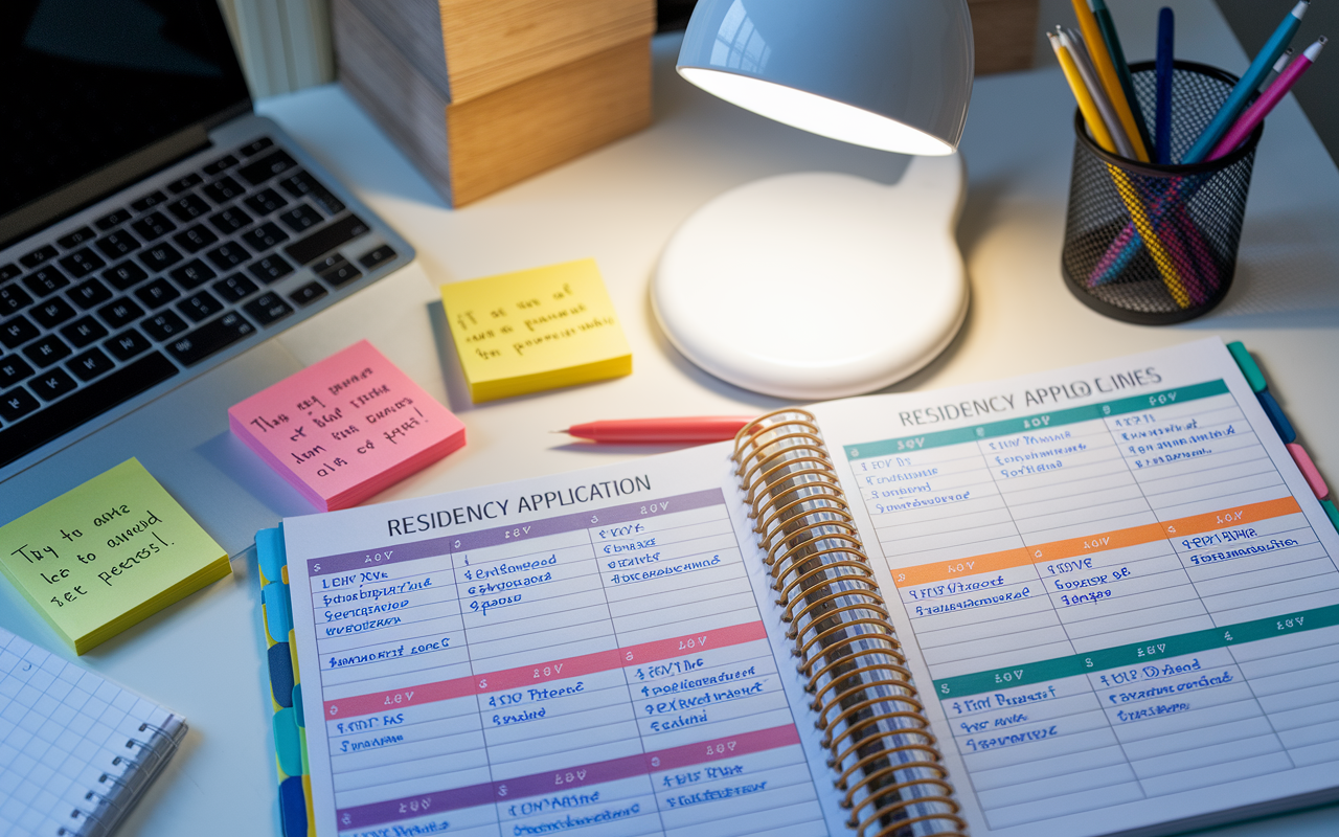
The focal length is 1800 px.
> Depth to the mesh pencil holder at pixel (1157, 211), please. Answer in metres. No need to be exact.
Roughly 0.77 metres.
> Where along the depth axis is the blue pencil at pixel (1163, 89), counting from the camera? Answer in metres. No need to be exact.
Roughly 0.79 metres.
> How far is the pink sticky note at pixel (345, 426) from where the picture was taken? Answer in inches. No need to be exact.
Roughly 30 inches.
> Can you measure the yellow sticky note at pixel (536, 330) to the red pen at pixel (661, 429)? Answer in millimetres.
Roughly 81 millimetres.
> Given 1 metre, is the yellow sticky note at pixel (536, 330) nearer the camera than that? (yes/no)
Yes.
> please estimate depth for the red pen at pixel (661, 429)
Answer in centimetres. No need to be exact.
Roughly 76 centimetres.
